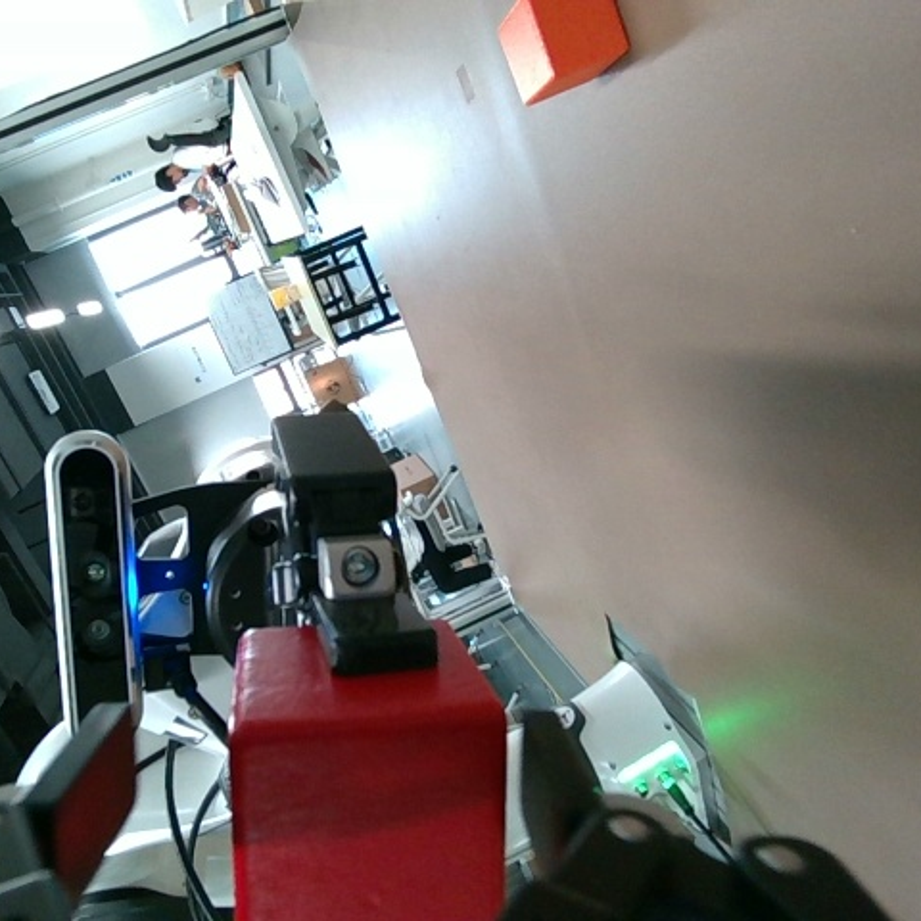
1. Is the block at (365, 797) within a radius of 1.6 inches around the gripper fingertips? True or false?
true
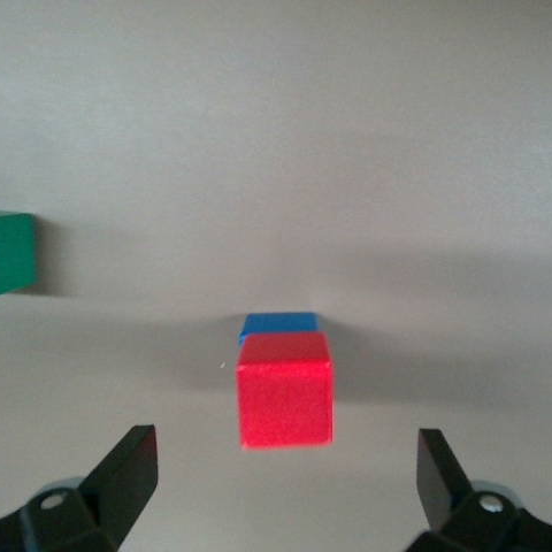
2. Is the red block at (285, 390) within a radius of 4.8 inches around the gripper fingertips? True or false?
true
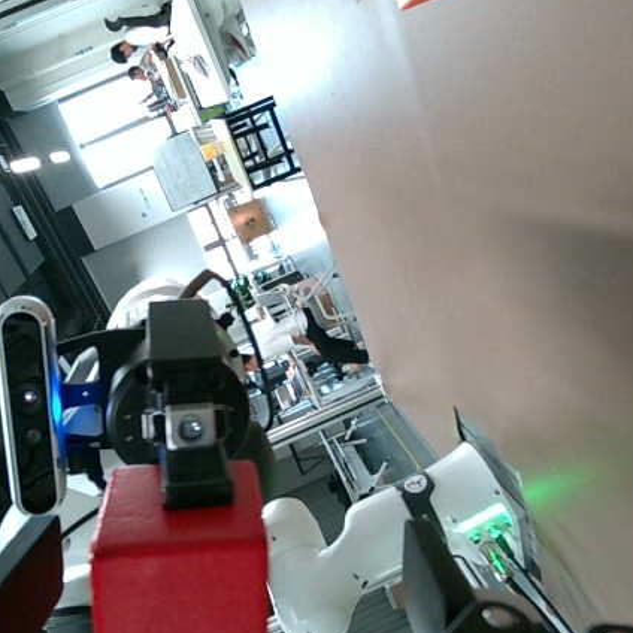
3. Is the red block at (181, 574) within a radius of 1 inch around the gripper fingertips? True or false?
false
